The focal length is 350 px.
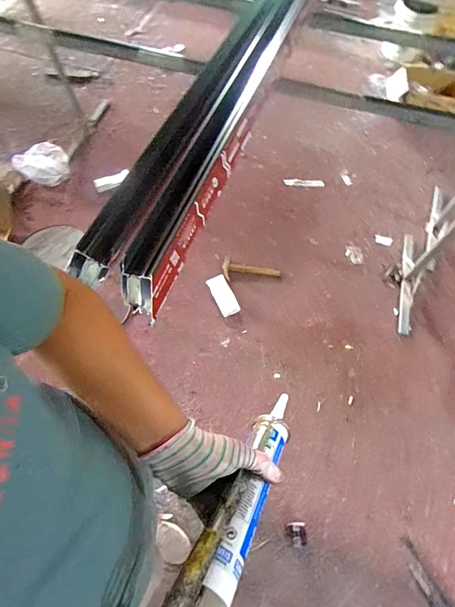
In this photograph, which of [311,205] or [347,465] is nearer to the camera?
[347,465]

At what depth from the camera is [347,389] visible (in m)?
1.583

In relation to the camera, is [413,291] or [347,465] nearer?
[347,465]

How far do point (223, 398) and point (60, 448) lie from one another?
137.6cm

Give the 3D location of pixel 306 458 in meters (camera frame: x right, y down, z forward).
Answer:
(0.319, 0.625, 1.433)

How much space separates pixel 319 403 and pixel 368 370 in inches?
11.82

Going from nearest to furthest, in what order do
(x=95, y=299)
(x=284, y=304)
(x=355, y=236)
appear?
(x=95, y=299)
(x=284, y=304)
(x=355, y=236)

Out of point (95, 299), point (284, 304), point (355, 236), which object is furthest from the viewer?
point (355, 236)

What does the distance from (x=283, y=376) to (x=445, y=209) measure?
1.289 meters

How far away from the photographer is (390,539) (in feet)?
4.509

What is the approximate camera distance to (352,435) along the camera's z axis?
1485mm

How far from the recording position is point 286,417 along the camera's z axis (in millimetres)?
1496

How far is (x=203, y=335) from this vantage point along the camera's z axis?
66.32 inches

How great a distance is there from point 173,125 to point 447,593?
181.8cm

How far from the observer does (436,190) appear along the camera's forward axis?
2040 mm

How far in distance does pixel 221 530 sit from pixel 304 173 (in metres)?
2.122

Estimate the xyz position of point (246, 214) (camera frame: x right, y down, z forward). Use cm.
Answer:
(11.0, -50.1, 196.4)

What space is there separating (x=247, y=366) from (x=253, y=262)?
21.86 inches

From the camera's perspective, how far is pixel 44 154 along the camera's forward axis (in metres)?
2.035

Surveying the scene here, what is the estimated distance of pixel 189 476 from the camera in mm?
388

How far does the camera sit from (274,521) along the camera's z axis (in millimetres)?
1351

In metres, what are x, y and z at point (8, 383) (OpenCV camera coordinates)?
(-0.137, 0.049, 0.218)

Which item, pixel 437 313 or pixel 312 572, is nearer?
pixel 312 572
